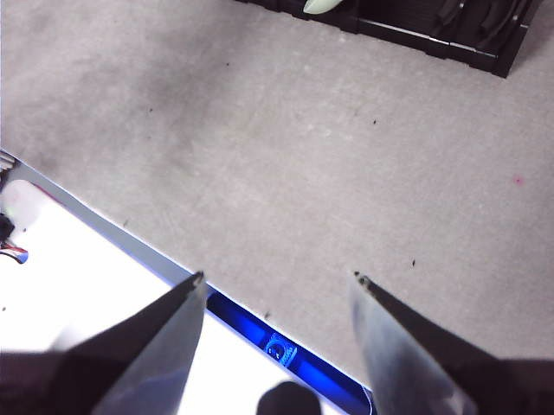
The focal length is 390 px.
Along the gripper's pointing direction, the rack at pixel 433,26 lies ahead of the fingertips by 38.3 cm.
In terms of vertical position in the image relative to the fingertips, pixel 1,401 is further down.
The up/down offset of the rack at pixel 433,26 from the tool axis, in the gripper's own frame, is 10.3 cm up.
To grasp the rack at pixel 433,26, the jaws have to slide right.
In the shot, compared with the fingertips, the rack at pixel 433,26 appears higher.
